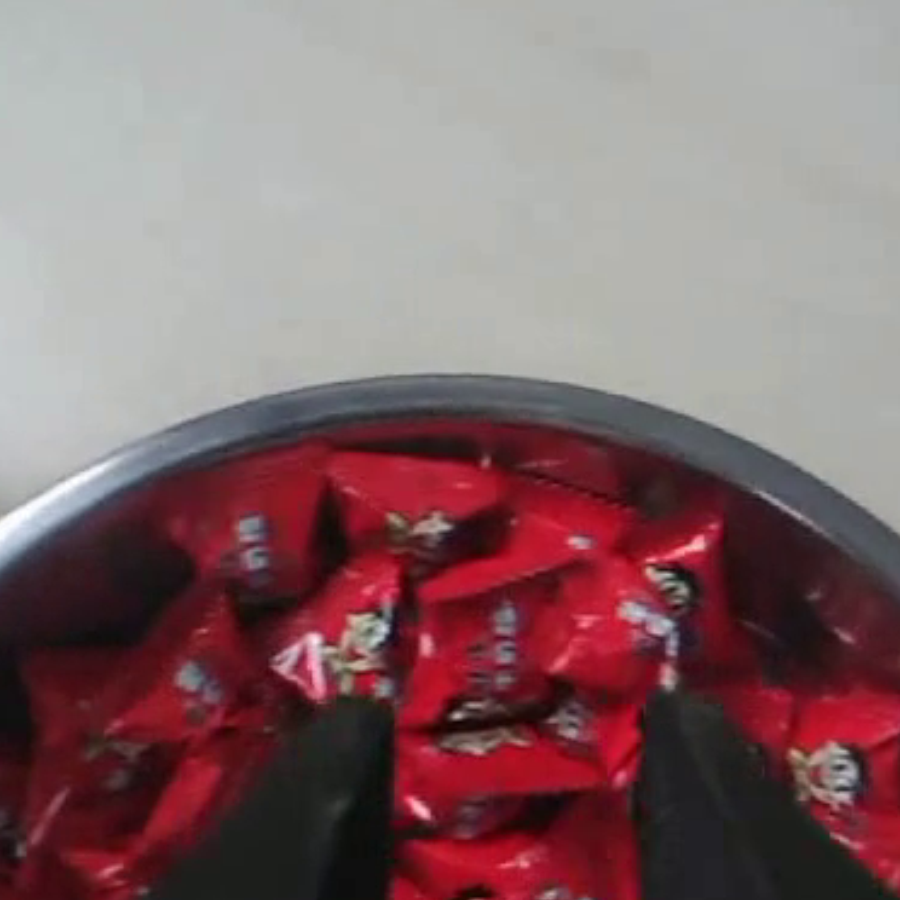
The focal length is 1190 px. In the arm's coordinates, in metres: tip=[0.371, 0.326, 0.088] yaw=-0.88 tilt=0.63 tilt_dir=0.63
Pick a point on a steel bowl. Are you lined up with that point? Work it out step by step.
Steel bowl: pixel (71, 569)
Spot straight below the gripper: (488, 782)
Offset right in the image: about -0.071 m
Offset up in the image: about 0.032 m
Image right, in the arm's axes = (cos(yaw), sin(yaw)) = (cos(-0.88), sin(-0.88)) = (0.637, -0.771)
Image up, in the arm's axes = (-sin(yaw), cos(yaw)) = (0.771, 0.637)
Move = offset right * image right + offset up * image up = -0.071 * (0.637, -0.771) + 0.032 * (0.771, 0.637) = (-0.021, 0.075) m
Target = tip + move = (0.371, 0.326) + (-0.021, 0.075) = (0.350, 0.401) m
Length of the move = sqrt((-0.021)^2 + 0.075^2) = 0.078 m
Lined up (within 0.02 m)? 0.078 >= 0.02, so no
